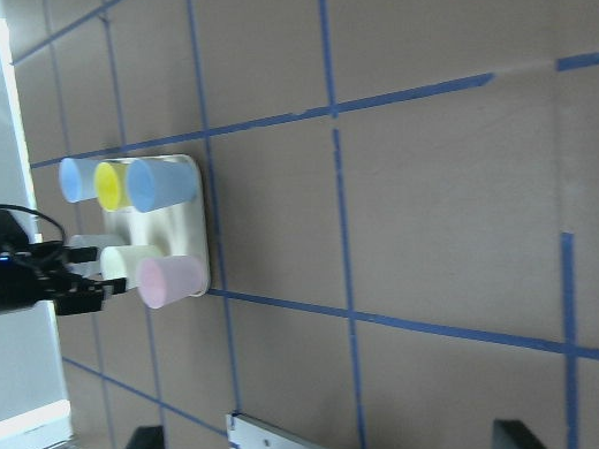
Q: checking depth order, the spot at (347, 168) or the spot at (578, 420) nearer the camera?
A: spot at (578, 420)
Q: What depth does the camera see the spot at (224, 373) at (m)?
A: 0.806
Q: Which has the larger distance to the camera, the spot at (357, 43) or the spot at (244, 146)?
A: spot at (244, 146)
Q: What distance is the spot at (378, 123) from the camera at (m)?
A: 0.551
Q: What is the distance between the camera and the spot at (342, 280) (m)?
A: 0.616
Q: Judging from the image, how far is the spot at (378, 123) from the spot at (224, 373) (m)?
A: 0.460
